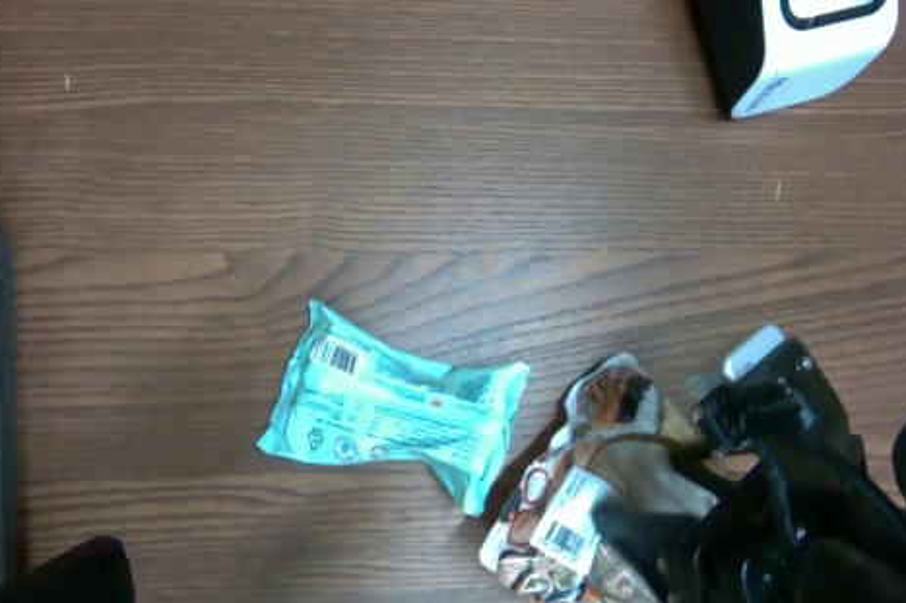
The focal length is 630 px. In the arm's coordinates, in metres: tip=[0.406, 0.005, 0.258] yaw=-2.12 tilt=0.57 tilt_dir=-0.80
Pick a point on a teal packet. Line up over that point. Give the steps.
Teal packet: pixel (377, 406)
Going straight down, the gripper lands at: (379, 458)
Error right in the picture ≈ -0.003 m
Error up in the picture ≈ 0.028 m
Picture right, in the arm's axes = (cos(yaw), sin(yaw)) = (cos(-2.12), sin(-2.12)) = (-0.522, -0.853)
Picture up, in the arm's axes = (-sin(yaw), cos(yaw)) = (0.853, -0.522)
Move = error right × picture right + error up × picture up = -0.003 × (-0.522, -0.853) + 0.028 × (0.853, -0.522) = (0.025, -0.012) m
Target = tip + move = (0.406, 0.005) + (0.025, -0.012) = (0.431, -0.007) m
Length of the move = √(0.025² + (-0.012)²) = 0.028 m
Already lined up (within 0.02 m)? 0.028 ≥ 0.02, so no
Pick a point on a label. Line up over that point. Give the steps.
Label: pixel (565, 539)
Going straight down, the gripper lands at: (379, 458)
Error right in the picture ≈ 0.100 m
Error up in the picture ≈ -0.043 m
Picture right, in the arm's axes = (cos(yaw), sin(yaw)) = (cos(-2.12), sin(-2.12)) = (-0.522, -0.853)
Picture up, in the arm's axes = (-sin(yaw), cos(yaw)) = (0.853, -0.522)
Move = error right × picture right + error up × picture up = 0.100 × (-0.522, -0.853) + (-0.043) × (0.853, -0.522) = (-0.089, -0.063) m
Target = tip + move = (0.406, 0.005) + (-0.089, -0.063) = (0.317, -0.058) m
Length of the move = √((-0.089)² + (-0.063)²) = 0.109 m
Already lined up (within 0.02 m)? 0.109 ≥ 0.02, so no
